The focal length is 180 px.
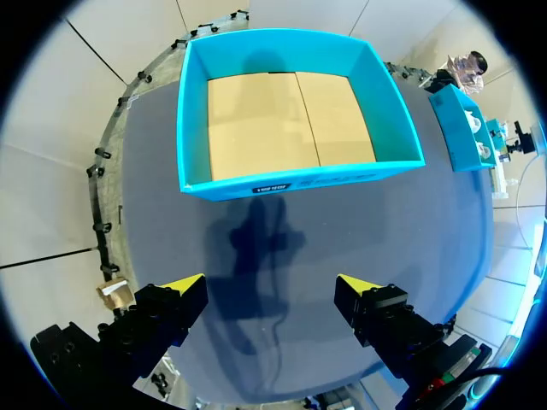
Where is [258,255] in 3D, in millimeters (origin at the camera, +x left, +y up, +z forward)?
(26, -89, 334)

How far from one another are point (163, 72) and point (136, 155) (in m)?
1.53

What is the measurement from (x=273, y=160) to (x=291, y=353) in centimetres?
44.2

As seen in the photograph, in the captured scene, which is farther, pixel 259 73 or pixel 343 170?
pixel 259 73

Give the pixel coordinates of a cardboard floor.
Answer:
(287, 124)

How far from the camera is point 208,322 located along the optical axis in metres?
0.32

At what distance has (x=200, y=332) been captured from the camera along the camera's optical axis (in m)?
0.32

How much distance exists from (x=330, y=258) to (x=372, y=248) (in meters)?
0.10

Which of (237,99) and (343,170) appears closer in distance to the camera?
(343,170)

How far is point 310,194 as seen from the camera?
1.131ft

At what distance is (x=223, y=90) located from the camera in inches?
13.10

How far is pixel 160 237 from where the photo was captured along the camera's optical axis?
321mm

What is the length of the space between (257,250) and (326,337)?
0.28 meters

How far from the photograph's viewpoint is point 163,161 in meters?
0.33

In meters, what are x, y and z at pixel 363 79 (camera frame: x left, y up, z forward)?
(-0.211, 0.299, 0.296)

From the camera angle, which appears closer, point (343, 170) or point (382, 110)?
point (343, 170)

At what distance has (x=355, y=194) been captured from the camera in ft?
1.15

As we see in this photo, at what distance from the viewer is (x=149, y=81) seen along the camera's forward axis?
106.9 cm
